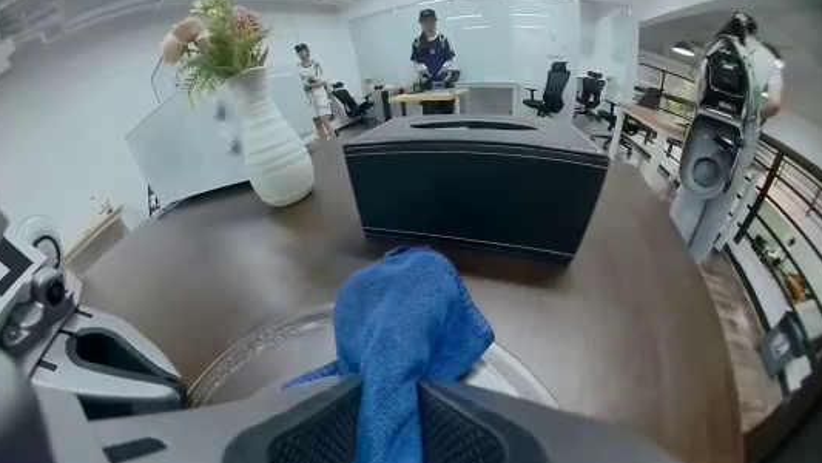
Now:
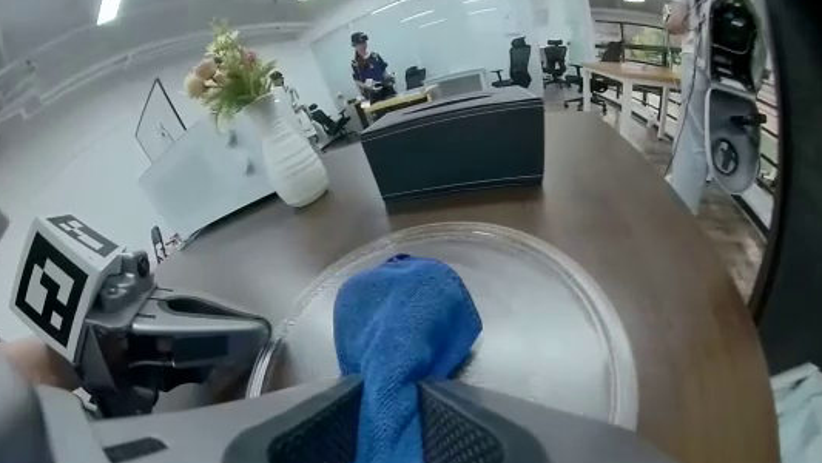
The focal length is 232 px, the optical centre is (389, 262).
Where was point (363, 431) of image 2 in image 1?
on the gripper
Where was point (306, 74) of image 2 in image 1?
[338, 51]
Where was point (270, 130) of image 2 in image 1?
[252, 111]
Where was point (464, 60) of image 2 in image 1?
[501, 72]
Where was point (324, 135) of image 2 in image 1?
[343, 115]
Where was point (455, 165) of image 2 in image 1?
[462, 214]
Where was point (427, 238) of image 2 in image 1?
hidden
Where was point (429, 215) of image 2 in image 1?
hidden
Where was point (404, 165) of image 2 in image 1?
[395, 198]
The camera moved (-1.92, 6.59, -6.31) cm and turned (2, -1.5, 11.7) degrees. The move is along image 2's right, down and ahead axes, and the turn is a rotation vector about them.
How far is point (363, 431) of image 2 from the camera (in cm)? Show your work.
Same point in image 1: it moves with the camera, so can't triangulate
Estimated depth ~ 9.6 cm
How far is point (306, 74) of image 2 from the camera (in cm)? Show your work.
Same point in image 1: (338, 51)
Lens distortion: too large to triangulate
Estimated depth ~ 402.5 cm
